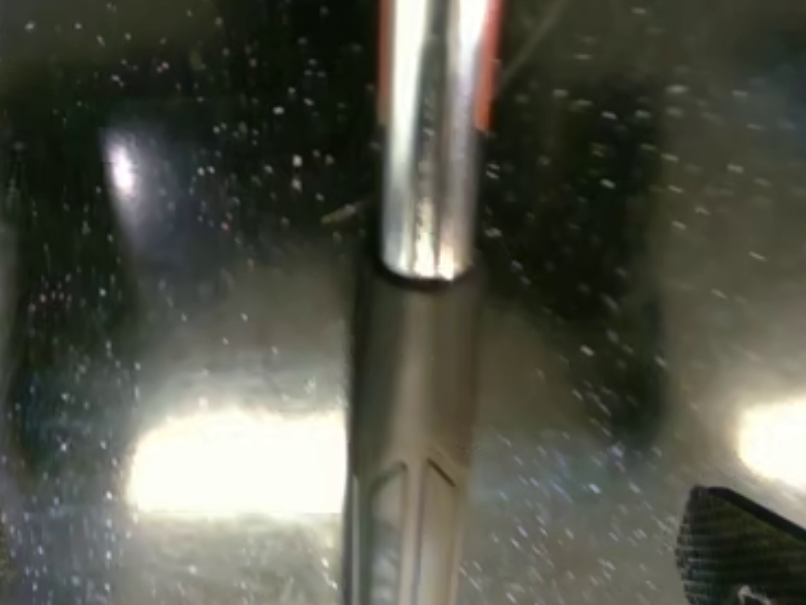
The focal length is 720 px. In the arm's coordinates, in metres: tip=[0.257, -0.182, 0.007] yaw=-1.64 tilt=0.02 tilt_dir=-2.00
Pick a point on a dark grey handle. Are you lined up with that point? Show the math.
Dark grey handle: pixel (401, 463)
Going straight down, the gripper lands at: (346, 471)
Offset right in the picture ≈ 0.008 m
Offset up in the picture ≈ 0.004 m
Picture right, in the arm's axes = (cos(yaw), sin(yaw)) = (cos(-1.64), sin(-1.64)) = (-0.069, -0.998)
Picture up, in the arm's axes = (-sin(yaw), cos(yaw)) = (0.998, -0.069)
Move = offset right * picture right + offset up * picture up = 0.008 * (-0.069, -0.998) + 0.004 * (0.998, -0.069) = (0.003, -0.008) m
Target = tip + move = (0.257, -0.182) + (0.003, -0.008) = (0.260, -0.190) m
Distance to move = sqrt(0.003^2 + (-0.008)^2) = 0.009 m
Lined up (within 0.02 m)? 0.009 < 0.02, so yes
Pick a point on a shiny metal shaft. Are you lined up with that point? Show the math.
Shiny metal shaft: pixel (430, 80)
Going straight down, the gripper lands at: (346, 471)
Offset right in the picture ≈ 0.009 m
Offset up in the picture ≈ 0.055 m
Picture right, in the arm's axes = (cos(yaw), sin(yaw)) = (cos(-1.64), sin(-1.64)) = (-0.069, -0.998)
Picture up, in the arm's axes = (-sin(yaw), cos(yaw)) = (0.998, -0.069)
Move = offset right * picture right + offset up * picture up = 0.009 * (-0.069, -0.998) + 0.055 * (0.998, -0.069) = (0.054, -0.013) m
Target = tip + move = (0.257, -0.182) + (0.054, -0.013) = (0.311, -0.195) m
Distance to move = sqrt(0.054^2 + (-0.013)^2) = 0.056 m
Lined up (within 0.02 m)? 0.056 >= 0.02, so no
